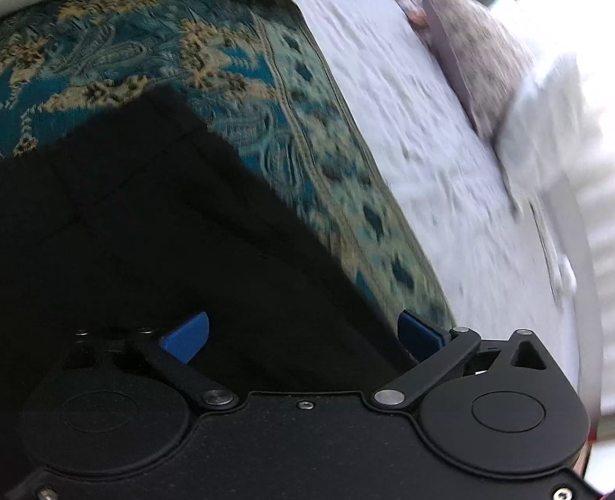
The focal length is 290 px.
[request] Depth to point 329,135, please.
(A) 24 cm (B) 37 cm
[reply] (A)
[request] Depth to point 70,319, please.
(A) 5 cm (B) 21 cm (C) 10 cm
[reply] (C)
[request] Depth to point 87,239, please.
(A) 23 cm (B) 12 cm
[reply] (B)
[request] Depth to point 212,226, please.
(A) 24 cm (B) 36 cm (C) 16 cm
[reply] (C)
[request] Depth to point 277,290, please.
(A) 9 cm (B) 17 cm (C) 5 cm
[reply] (B)
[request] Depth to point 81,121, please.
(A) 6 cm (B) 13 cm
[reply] (B)
